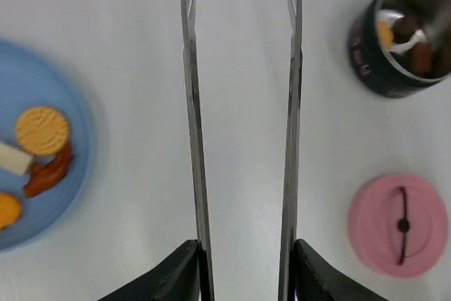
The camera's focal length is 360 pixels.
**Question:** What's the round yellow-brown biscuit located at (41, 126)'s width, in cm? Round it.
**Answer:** 5

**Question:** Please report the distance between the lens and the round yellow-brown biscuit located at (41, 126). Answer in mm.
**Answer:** 337

